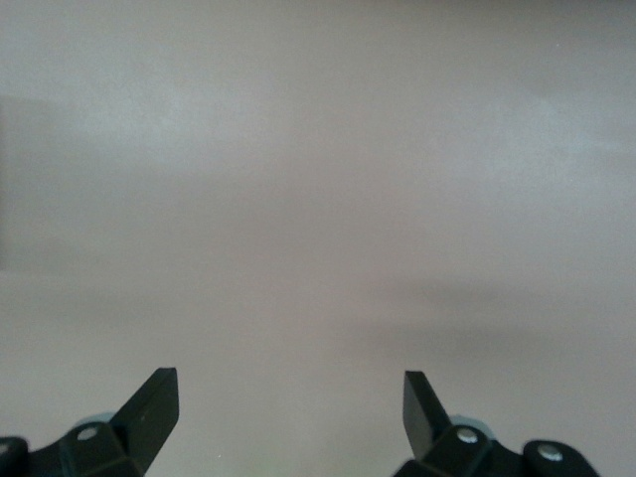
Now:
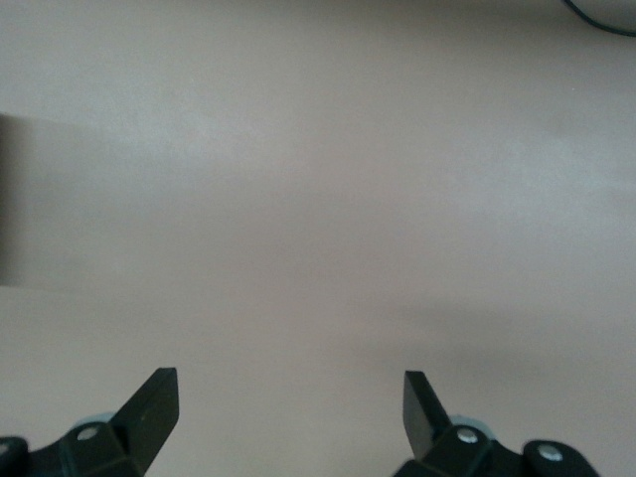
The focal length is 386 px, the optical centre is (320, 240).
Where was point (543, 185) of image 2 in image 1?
[527, 147]
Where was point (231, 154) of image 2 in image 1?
[206, 126]
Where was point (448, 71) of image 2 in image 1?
[427, 30]
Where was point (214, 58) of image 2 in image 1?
[183, 24]
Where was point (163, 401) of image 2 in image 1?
on the gripper
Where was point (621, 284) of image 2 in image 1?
[606, 246]
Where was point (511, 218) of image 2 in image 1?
[495, 182]
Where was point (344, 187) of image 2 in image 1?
[323, 156]
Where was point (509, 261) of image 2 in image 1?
[493, 226]
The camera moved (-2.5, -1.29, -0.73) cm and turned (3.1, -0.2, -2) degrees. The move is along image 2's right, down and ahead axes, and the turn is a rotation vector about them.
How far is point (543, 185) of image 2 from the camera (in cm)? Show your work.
In image 1: (527, 147)
Lens distortion: small
Without the rotation = (527, 147) rotated by (-3.1, 0.2, 2) degrees = (529, 176)
Disparity in x = 529 − 543 = -14 px
Pixels from centre = 529 − 320 = 209 px
Depth = (focal length × move right − pixels from centre × move ahead) / disparity = (386 × (-2.5) − 209 × (-0.73)) / (-14) = (-965 − (-152.57)) / (-14) = -812.43 / (-14) = 58.0 cm
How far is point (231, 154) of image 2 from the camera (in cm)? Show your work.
In image 1: (206, 126)
Lens distortion: small
Without the rotation = (206, 126) rotated by (-3.1, 0.2, 2) degrees = (213, 145)
Disparity in x = 213 − 231 = -18 px
Pixels from centre = 213 − 320 = -107 px
Depth = (focal length × move right − pixels from centre × move ahead) / disparity = (386 × (-2.5) − (-107) × (-0.73)) / (-18) = (-965 − 78.11) / (-18) = -1043.11 / (-18) = 58.0 cm
